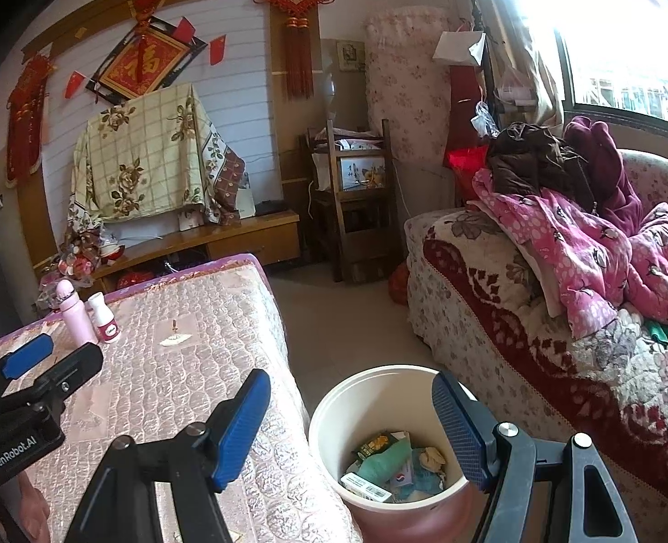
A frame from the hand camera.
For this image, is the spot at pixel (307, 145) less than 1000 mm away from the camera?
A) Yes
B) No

B) No

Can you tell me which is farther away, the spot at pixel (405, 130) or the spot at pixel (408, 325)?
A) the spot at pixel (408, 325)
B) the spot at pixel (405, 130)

B) the spot at pixel (405, 130)

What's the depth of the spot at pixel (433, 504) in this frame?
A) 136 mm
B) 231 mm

B) 231 mm

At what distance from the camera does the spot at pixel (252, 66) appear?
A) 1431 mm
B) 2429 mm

A) 1431 mm

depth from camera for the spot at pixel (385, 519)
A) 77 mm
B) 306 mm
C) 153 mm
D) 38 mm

B) 306 mm

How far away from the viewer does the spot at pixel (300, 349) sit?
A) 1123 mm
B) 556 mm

A) 1123 mm

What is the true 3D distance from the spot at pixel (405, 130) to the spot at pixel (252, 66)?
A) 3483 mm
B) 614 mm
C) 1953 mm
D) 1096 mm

D) 1096 mm

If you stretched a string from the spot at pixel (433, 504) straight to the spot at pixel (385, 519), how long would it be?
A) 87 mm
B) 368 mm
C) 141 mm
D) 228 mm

C) 141 mm

